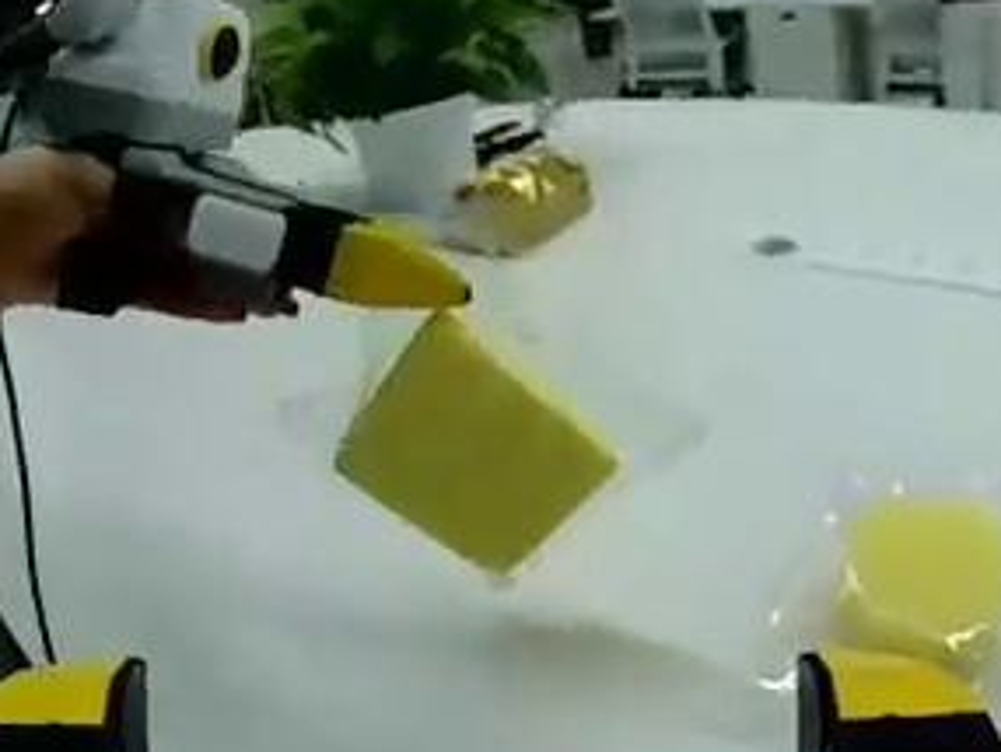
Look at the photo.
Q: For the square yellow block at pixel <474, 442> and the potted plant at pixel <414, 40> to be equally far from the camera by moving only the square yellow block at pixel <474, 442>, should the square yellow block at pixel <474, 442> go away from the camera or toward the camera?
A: Away from the camera
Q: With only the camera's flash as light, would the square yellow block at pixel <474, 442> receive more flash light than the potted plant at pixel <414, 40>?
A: Yes
